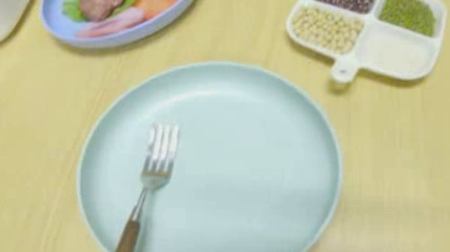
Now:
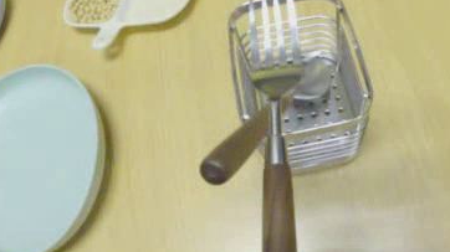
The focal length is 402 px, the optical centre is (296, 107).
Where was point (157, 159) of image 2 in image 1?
[381, 218]
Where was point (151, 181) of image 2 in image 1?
[368, 236]
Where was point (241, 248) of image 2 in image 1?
out of view
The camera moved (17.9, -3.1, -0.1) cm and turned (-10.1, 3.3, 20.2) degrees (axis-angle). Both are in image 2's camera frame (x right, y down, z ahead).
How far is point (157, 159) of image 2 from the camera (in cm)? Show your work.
Same point in image 1: (381, 218)
Lens distortion: too large to triangulate
Depth ≈ 30.9 cm
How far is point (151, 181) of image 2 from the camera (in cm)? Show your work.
Same point in image 1: (368, 236)
Lens distortion: too large to triangulate
Depth ≈ 30.0 cm
